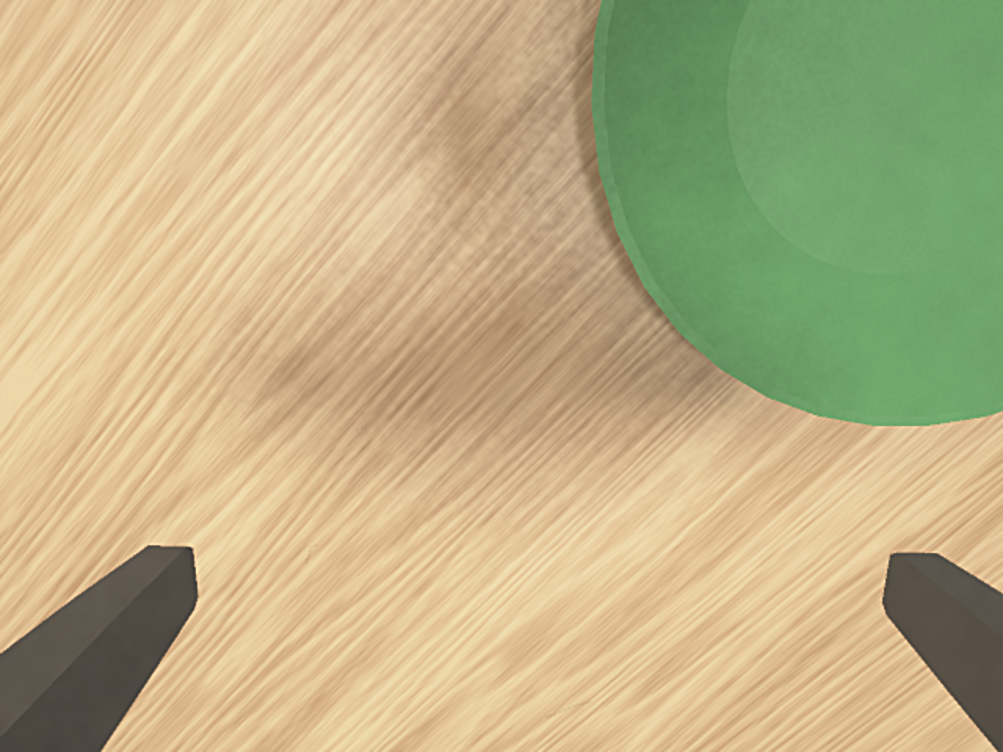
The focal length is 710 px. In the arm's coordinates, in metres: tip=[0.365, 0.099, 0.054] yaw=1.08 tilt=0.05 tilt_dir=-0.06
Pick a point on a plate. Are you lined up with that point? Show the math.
Plate: pixel (815, 193)
Where the gripper would land: (515, 374)
Gap right in the image ≈ 0.082 m
Gap up in the image ≈ 0.054 m
Image right, in the arm's axes = (cos(yaw), sin(yaw)) = (cos(1.08), sin(1.08)) = (0.471, 0.882)
Image up, in the arm's axes = (-sin(yaw), cos(yaw)) = (-0.882, 0.471)
Move = gap right × image right + gap up × image up = 0.082 × (0.471, 0.882) + 0.054 × (-0.882, 0.471) = (-0.009, 0.098) m
Target = tip + move = (0.365, 0.099) + (-0.009, 0.098) = (0.356, 0.197) m
Distance to move = √((-0.009)² + 0.098²) = 0.098 m
Lined up (within 0.02 m)? 0.098 ≥ 0.02, so no
